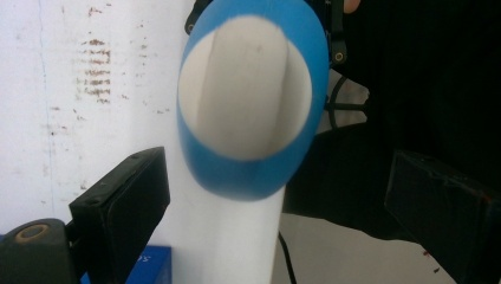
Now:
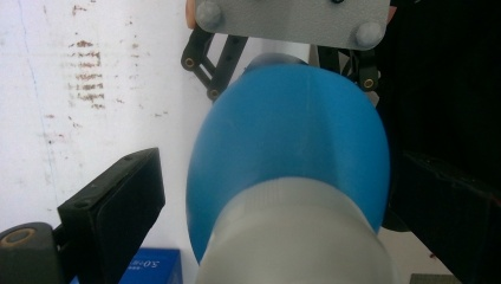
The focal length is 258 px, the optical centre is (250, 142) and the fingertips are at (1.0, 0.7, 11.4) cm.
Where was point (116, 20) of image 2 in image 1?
[128, 23]
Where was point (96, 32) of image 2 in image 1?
[108, 32]
